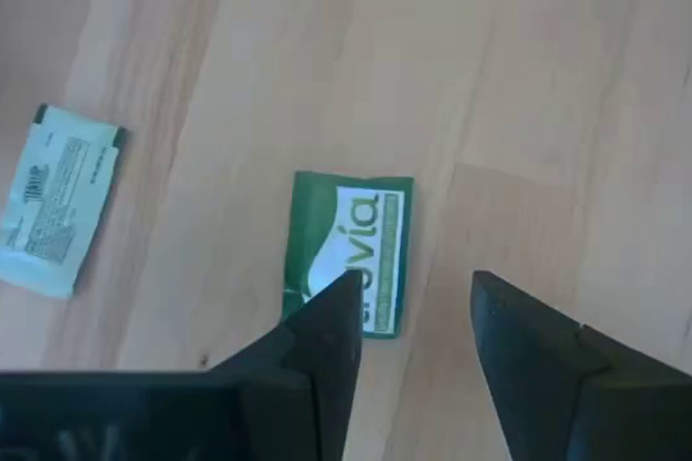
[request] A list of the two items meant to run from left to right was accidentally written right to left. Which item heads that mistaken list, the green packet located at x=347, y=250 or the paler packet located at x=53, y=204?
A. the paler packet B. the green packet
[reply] B. the green packet
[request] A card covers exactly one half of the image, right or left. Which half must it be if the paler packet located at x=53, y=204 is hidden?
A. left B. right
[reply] A. left
